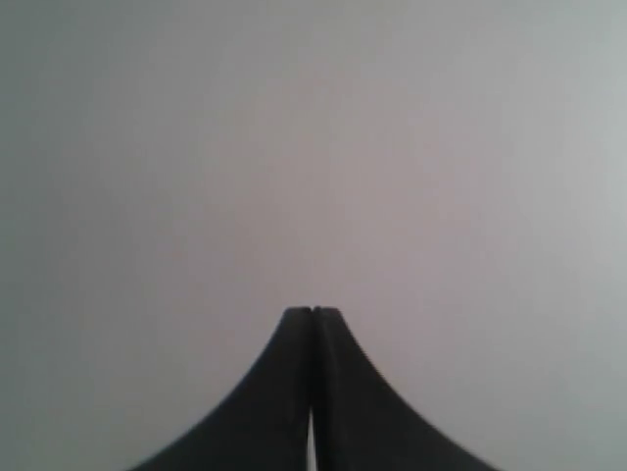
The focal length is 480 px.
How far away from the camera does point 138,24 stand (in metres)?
0.36

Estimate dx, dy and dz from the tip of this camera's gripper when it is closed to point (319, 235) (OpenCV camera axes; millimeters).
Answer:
(4, -16, 228)

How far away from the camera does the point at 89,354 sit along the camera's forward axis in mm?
358

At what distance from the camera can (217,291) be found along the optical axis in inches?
13.84

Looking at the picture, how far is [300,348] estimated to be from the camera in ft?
0.31

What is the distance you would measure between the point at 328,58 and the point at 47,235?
0.25 meters

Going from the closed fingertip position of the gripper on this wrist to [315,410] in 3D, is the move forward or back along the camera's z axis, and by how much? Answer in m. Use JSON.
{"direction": "back", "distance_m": 0.019}

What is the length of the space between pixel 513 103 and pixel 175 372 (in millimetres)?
312

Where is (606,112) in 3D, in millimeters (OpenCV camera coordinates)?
(210, -72, 347)

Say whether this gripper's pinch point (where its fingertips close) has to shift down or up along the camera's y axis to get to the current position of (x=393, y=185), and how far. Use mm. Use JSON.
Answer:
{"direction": "up", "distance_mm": 52}

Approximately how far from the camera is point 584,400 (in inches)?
13.12

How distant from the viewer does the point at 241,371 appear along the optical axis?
350 millimetres

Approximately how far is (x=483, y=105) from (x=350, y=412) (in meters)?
0.32

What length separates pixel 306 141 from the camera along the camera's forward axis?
35.1 centimetres

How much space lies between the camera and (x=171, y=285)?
1.162 ft

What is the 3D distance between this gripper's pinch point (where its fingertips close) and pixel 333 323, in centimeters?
1.6

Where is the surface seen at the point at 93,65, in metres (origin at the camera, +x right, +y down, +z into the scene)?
(-0.163, -0.111, 0.364)

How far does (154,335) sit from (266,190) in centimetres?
13.4

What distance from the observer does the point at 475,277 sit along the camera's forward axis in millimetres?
341

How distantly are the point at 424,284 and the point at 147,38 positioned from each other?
272 millimetres

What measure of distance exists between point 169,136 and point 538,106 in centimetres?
26.8

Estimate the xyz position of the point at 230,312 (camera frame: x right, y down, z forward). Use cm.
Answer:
(-5.9, 7.2, 35.0)
